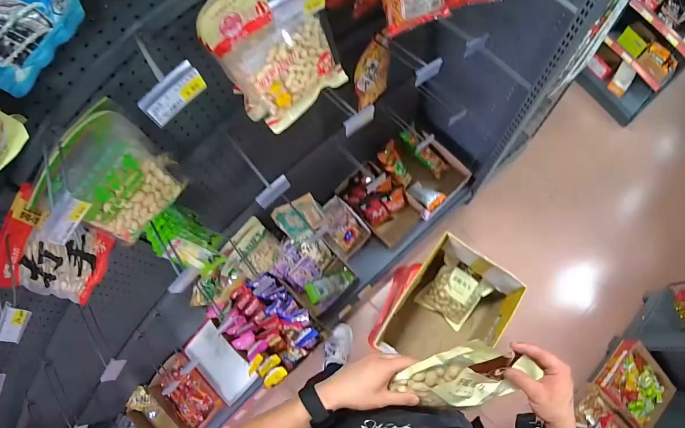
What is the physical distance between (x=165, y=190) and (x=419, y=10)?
1.686 ft

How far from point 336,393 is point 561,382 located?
11.38 inches

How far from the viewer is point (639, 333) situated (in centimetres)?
104.7

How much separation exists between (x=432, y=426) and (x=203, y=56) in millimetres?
696

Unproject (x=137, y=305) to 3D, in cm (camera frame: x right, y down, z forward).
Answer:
(-57.0, 21.8, 82.1)

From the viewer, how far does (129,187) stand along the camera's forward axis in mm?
482

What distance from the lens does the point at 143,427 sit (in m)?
1.180

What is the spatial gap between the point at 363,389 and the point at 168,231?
45.8 cm

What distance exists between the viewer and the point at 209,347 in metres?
1.278

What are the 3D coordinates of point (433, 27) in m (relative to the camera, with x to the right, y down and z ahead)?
(0.249, -0.591, 0.973)

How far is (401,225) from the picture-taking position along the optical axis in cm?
132.9

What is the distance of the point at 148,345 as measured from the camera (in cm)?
97.7

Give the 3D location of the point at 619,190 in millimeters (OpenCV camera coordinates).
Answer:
(1590, -199, 1612)

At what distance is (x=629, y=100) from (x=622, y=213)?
70.8 centimetres

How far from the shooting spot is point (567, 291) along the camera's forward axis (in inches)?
55.67

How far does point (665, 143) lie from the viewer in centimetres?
140.2

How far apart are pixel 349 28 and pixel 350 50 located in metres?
0.064

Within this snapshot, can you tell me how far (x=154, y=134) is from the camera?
22.28 inches
